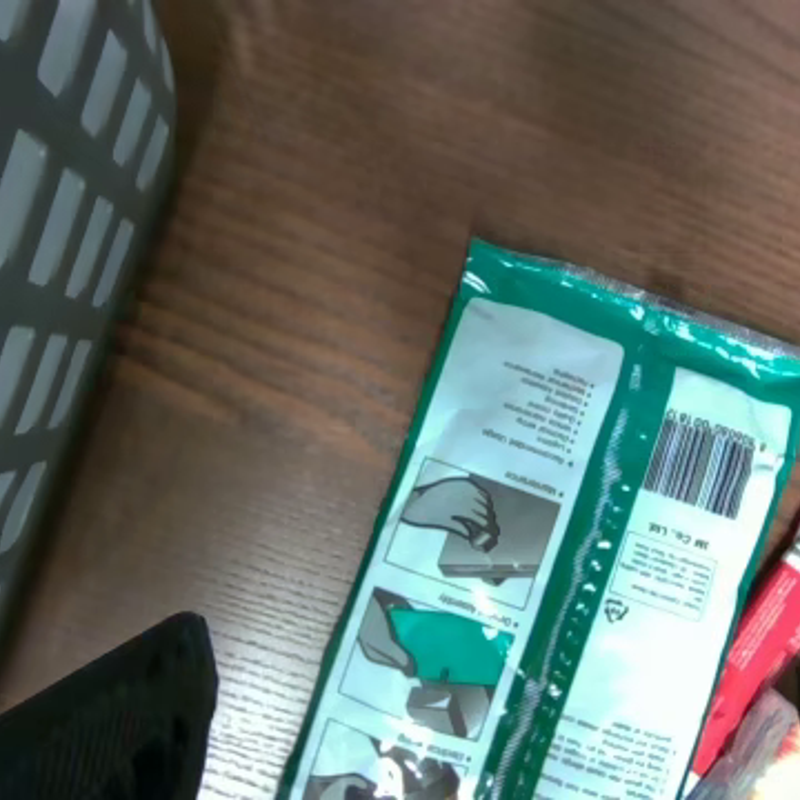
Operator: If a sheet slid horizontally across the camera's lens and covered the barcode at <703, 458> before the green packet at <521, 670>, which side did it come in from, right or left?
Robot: right
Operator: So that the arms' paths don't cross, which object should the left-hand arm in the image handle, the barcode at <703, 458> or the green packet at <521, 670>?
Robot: the green packet
